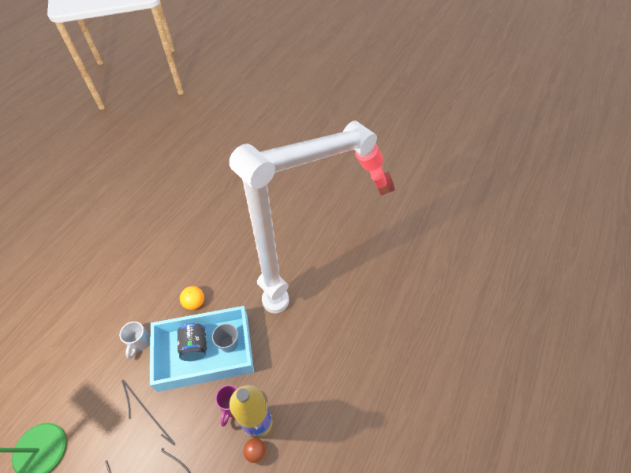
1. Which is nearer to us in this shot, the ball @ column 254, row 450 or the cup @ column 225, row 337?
ball
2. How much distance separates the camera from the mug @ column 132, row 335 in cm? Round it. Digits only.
145
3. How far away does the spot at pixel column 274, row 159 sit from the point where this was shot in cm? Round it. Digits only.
98
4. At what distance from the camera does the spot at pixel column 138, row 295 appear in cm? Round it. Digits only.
153
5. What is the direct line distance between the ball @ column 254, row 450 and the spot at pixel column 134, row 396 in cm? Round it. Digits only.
42
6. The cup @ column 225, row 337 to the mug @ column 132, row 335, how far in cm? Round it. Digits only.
31
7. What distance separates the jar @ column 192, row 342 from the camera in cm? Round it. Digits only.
134
